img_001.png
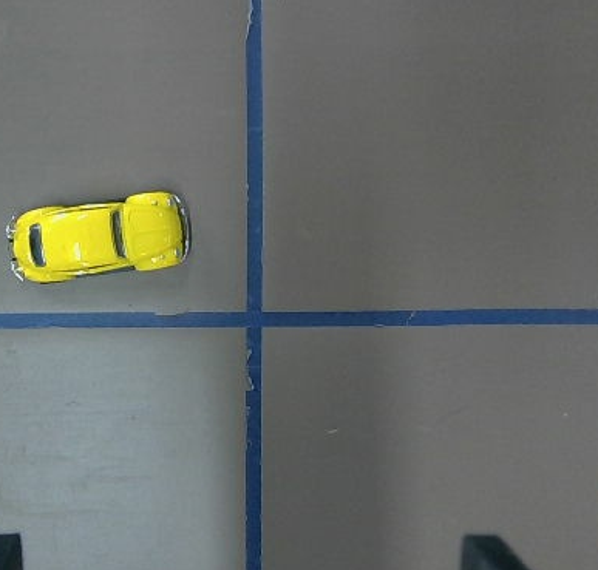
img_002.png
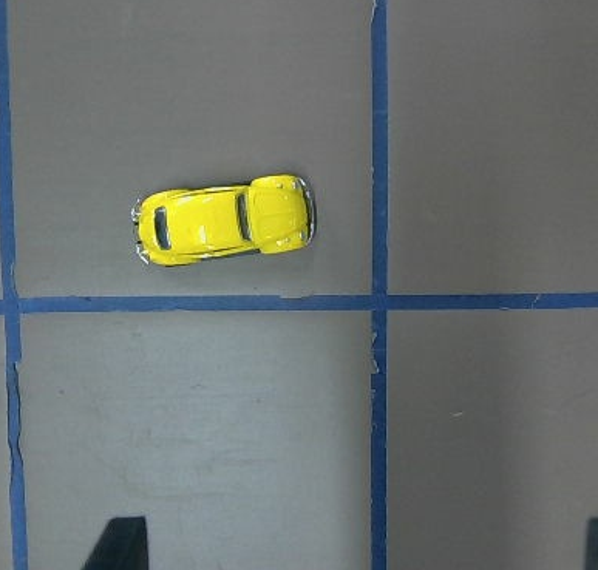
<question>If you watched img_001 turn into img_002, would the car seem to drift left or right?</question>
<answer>Right</answer>
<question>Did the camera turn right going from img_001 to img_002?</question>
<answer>No</answer>
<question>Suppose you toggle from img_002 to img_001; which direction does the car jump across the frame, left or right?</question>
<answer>Left</answer>
